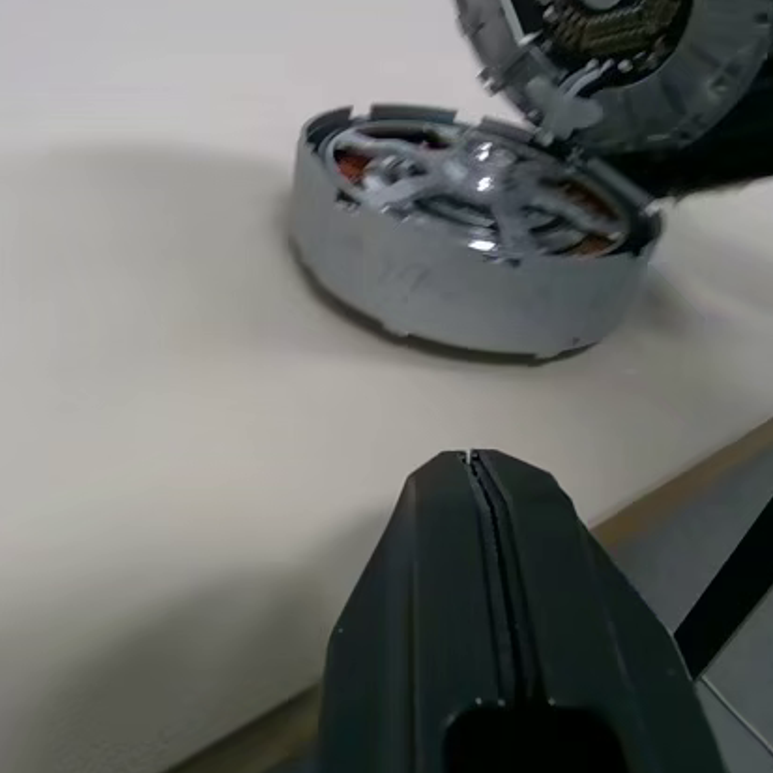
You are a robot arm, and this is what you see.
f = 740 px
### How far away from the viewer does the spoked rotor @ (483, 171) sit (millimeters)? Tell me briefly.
From the viewpoint of this photo, the spoked rotor @ (483, 171) is 167 millimeters away.

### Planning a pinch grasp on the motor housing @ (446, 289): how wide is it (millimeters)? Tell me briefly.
The real width of the motor housing @ (446, 289) is roughly 78 millimeters.

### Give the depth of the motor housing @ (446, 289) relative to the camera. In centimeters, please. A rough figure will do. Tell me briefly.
The motor housing @ (446, 289) lies at roughly 14 centimeters from the camera.

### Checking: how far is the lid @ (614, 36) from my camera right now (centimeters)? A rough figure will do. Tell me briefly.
The lid @ (614, 36) sits 14 centimeters from the camera.

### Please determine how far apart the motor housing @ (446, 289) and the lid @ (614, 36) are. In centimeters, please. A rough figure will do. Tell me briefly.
The vector from the motor housing @ (446, 289) to the lid @ (614, 36) has a length of 6 centimeters.

